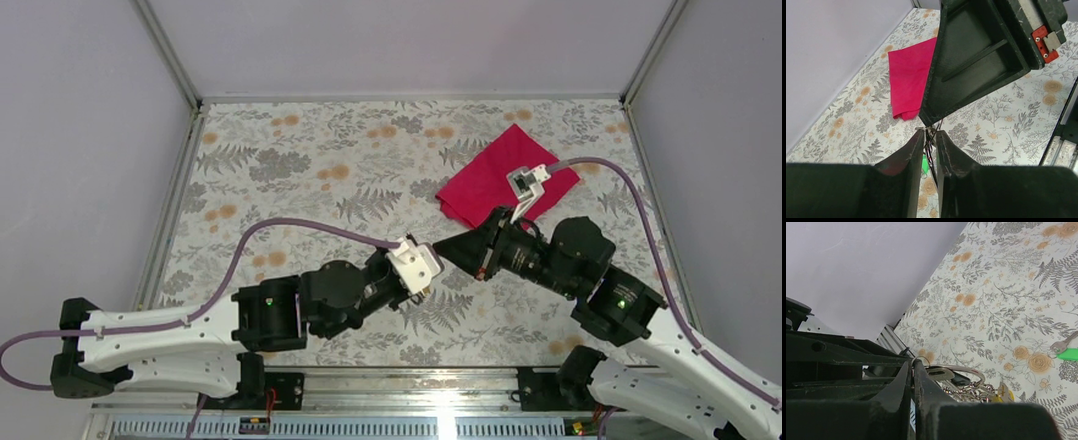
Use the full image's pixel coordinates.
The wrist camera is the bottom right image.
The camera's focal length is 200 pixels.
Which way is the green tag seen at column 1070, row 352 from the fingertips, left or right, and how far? right 26.9 cm
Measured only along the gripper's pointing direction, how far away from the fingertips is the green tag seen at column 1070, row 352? roughly 12.5 cm
